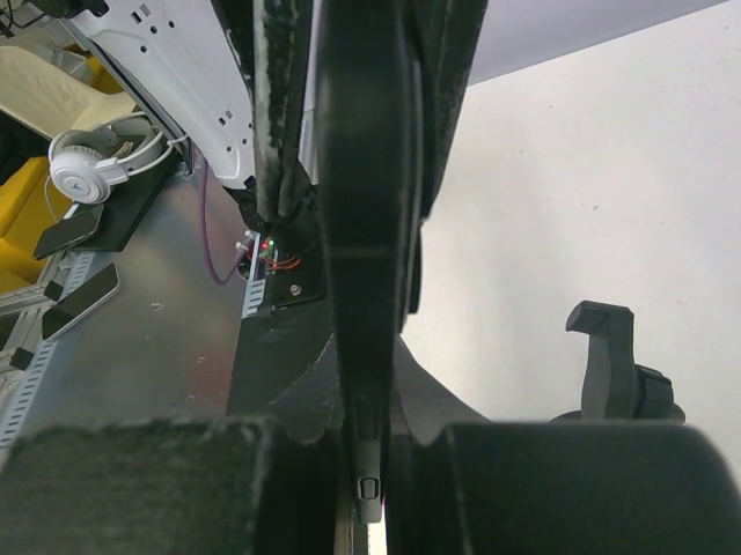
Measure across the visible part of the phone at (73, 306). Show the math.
Real size ≈ 14.4 cm
Edge pixels: (41, 331), (117, 274)
Size in the image = √((117 − 41)² + (331 − 274)²) = 95 px
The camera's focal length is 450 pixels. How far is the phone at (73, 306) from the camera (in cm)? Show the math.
Depth = focal length × real size / size in the image = 450 × 14.4 / 95 = 68.2 cm
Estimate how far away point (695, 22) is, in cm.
58.8
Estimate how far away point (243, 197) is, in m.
0.489
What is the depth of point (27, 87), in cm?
176.4
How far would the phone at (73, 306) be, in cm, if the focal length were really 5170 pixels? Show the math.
Depth = focal length × real size / size in the image = 5170 × 14.4 / 95 = 783.7 cm
